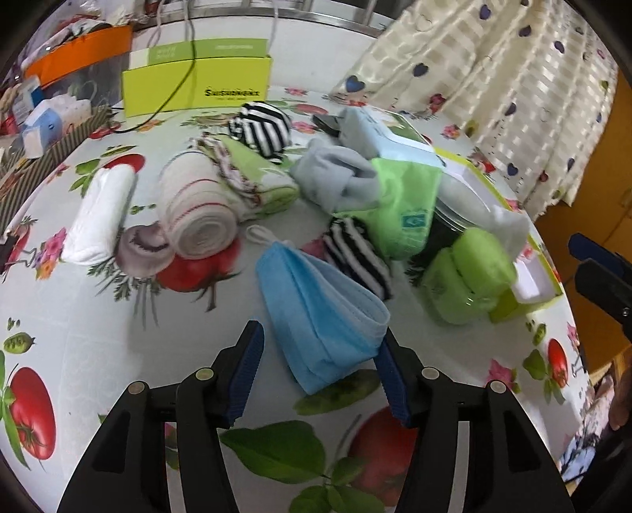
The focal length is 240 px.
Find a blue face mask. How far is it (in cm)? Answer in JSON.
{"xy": [330, 324], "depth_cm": 10.7}
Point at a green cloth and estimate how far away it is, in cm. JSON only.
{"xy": [400, 223], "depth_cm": 16.2}
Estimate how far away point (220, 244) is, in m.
0.15
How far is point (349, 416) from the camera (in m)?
0.11
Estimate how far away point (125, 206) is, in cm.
16.2
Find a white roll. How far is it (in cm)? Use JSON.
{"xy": [196, 207], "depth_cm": 11.9}
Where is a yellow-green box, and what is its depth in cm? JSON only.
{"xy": [218, 81], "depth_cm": 29.4}
